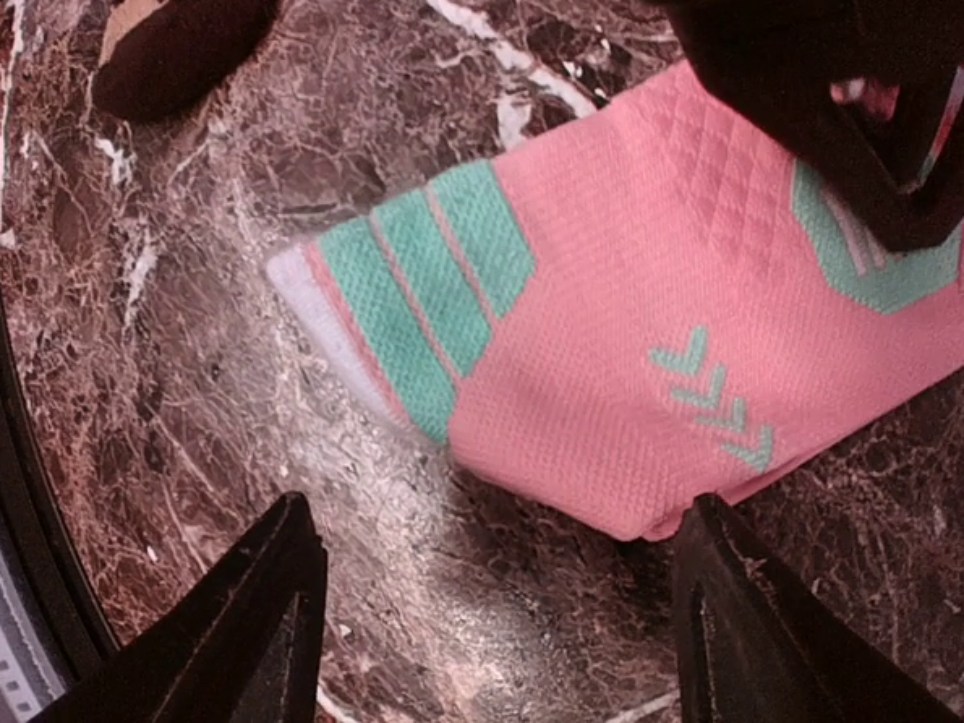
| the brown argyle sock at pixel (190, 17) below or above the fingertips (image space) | Above |
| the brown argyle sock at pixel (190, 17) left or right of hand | Left |
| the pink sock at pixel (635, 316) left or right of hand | Right |
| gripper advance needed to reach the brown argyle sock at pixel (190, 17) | 11.5 cm |
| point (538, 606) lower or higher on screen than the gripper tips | Lower |
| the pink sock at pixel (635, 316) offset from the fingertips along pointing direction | 4.6 cm |
